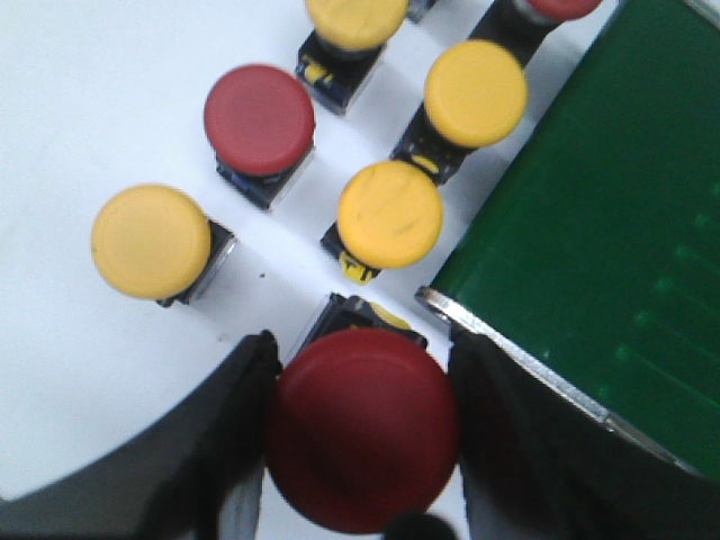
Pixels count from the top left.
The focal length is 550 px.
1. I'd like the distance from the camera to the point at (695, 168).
About 21.8 cm.
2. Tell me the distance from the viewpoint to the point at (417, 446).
Maybe 10.7 cm.
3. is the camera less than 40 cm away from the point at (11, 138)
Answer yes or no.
yes
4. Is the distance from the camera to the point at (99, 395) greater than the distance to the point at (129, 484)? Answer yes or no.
yes
